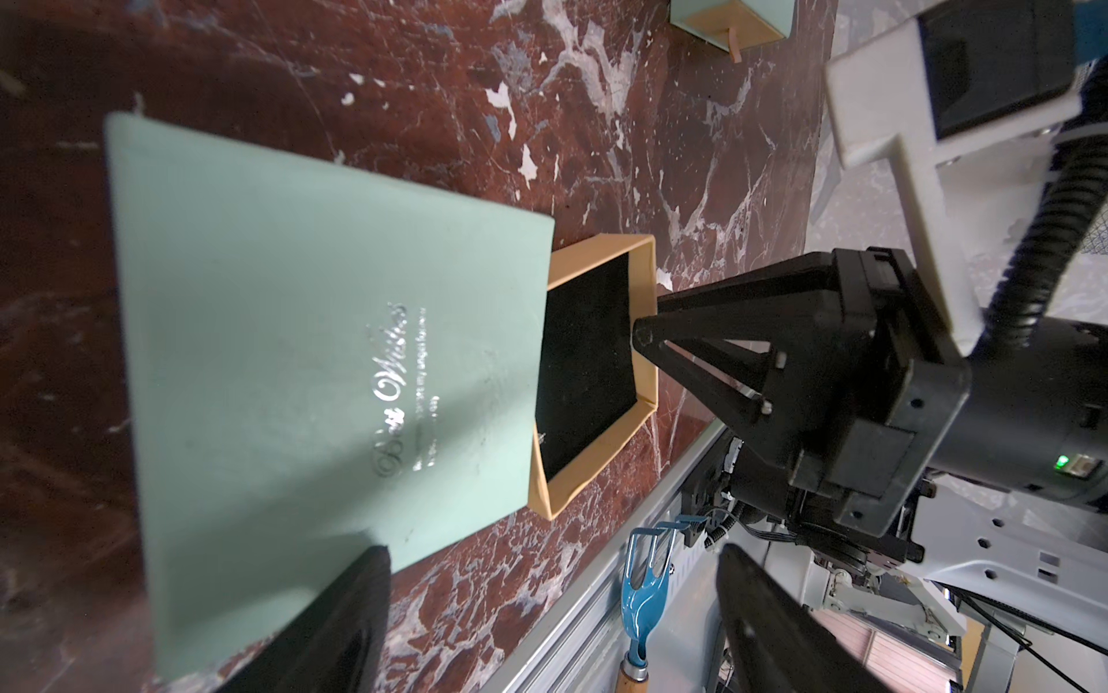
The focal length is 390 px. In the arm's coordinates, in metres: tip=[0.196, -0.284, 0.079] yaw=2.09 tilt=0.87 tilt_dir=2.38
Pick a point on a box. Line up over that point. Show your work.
Box: pixel (590, 458)
Going straight down, the gripper lands at: (472, 507)
Gap right in the picture ≈ 0.076 m
Gap up in the picture ≈ -0.020 m (measured in the arm's xy plane; from this camera angle, the point appears above the landing spot)
Picture right, in the arm's axes = (cos(yaw), sin(yaw)) = (cos(2.09), sin(2.09)) = (-0.496, 0.868)
Picture up, in the arm's axes = (-sin(yaw), cos(yaw)) = (-0.868, -0.496)
Move = gap right × picture right + gap up × picture up = 0.076 × (-0.496, 0.868) + (-0.020) × (-0.868, -0.496) = (-0.020, 0.076) m
Goal = tip + move = (0.196, -0.284) + (-0.020, 0.076) = (0.176, -0.208) m
Distance to move = √((-0.020)² + 0.076²) = 0.079 m
Already lined up (within 0.02 m)? 0.079 ≥ 0.02, so no
